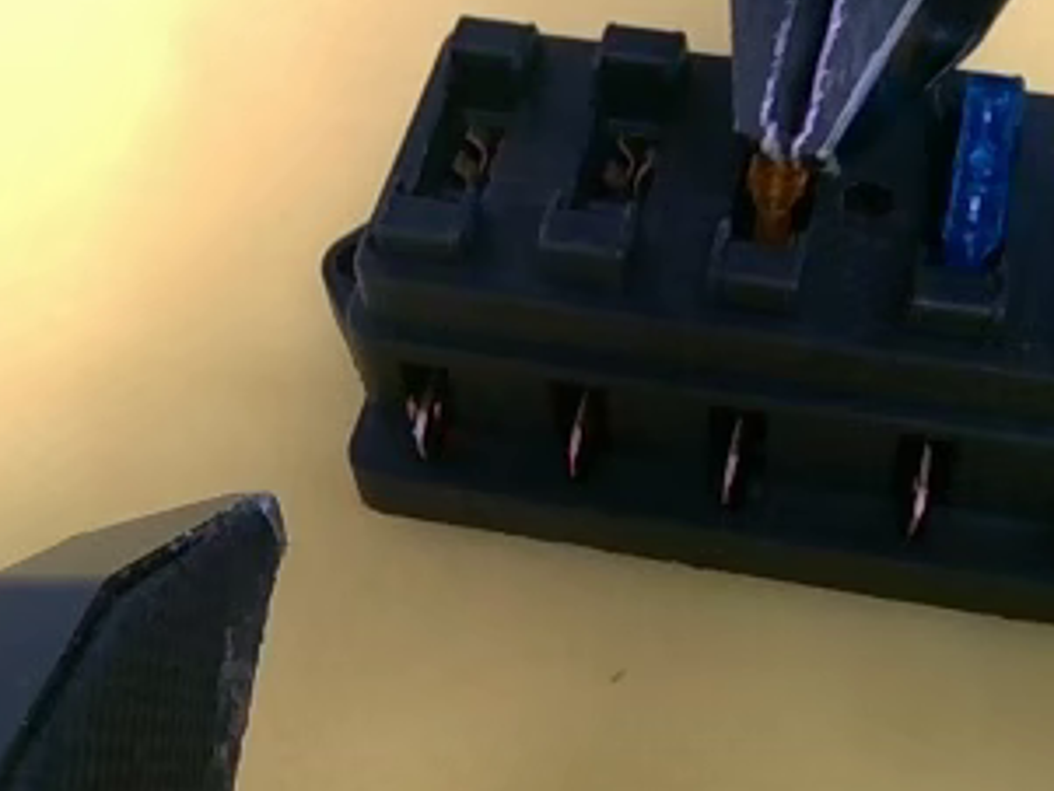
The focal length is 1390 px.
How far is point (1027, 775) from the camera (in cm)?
12.5
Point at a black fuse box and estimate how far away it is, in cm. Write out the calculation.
Position in the image: (597, 365)
Endpoints: (845, 584), (904, 112)
Size in the image = √((904 − 845)² + (584 − 112)²) = 476 px
True size ≈ 4.5 cm
Depth = focal length × true size / size in the image = 1390 × 4.5 / 476 = 13.1 cm
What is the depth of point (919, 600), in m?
0.14
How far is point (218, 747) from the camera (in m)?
0.09
